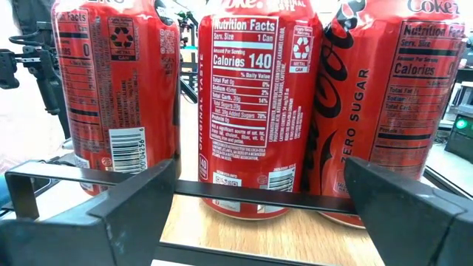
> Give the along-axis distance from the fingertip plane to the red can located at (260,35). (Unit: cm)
3.0 cm.
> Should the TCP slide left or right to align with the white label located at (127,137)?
Left.
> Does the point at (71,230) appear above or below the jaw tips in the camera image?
Below.
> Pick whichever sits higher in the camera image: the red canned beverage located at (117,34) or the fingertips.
The red canned beverage located at (117,34).
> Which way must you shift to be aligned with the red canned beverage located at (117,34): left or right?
Left.
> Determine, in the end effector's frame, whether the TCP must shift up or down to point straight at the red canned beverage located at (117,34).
Up.
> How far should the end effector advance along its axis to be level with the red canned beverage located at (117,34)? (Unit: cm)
4.4 cm.
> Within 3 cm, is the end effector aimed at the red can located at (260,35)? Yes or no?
No.
